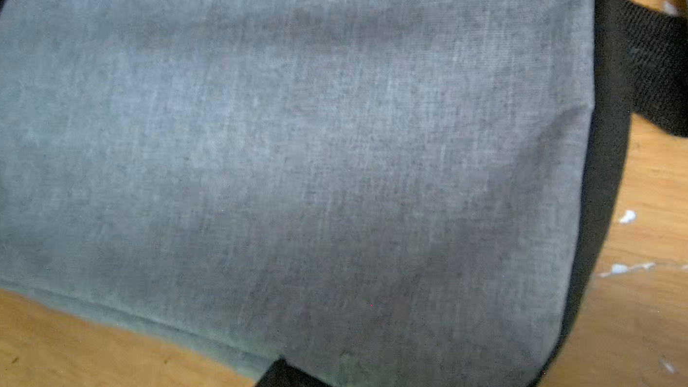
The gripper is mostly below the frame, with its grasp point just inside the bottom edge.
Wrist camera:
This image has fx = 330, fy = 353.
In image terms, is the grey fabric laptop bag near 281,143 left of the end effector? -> Yes.
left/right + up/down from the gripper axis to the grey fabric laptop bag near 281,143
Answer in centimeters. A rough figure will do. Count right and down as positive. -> -3, -5
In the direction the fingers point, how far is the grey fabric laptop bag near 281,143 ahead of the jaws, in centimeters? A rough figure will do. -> 4
